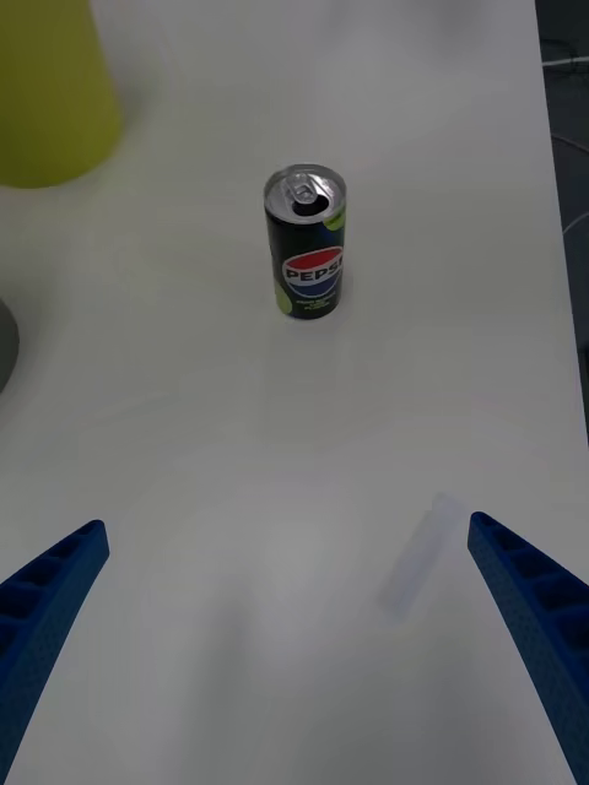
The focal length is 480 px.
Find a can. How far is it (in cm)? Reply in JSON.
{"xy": [306, 216], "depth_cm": 29.2}
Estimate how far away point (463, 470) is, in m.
0.319
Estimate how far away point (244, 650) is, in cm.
28.0
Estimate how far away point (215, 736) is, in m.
0.263
